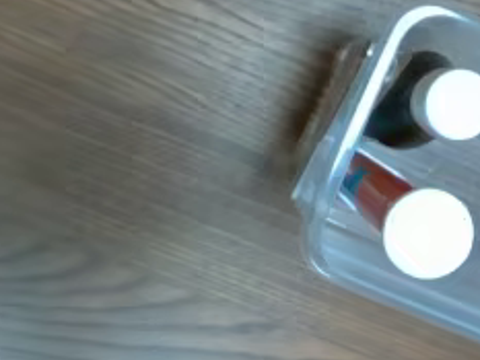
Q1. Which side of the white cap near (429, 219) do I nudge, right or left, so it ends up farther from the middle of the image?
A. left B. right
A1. A

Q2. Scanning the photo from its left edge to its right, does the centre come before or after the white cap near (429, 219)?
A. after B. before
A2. B

